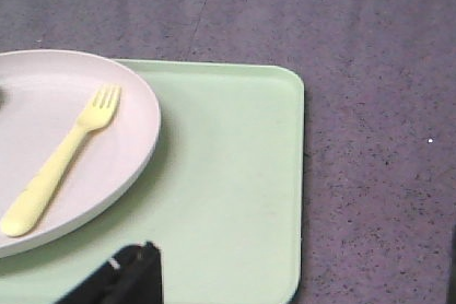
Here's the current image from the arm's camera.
Q1. Sideways move to line up with the plate near (22, 128), please.
A1. 22.7 centimeters left

Q2. Project the fingertip-to-plate near (22, 128) vector onto the approach axis: how long is it?
A2. 31.9 centimeters

Q3. left/right distance from the fingertips to the fork near (60, 160)
A3. 18.3 centimeters left

Q4. Forward gap along the gripper's axis between gripper tips and the fork near (60, 160)?
A4. 28.4 centimeters

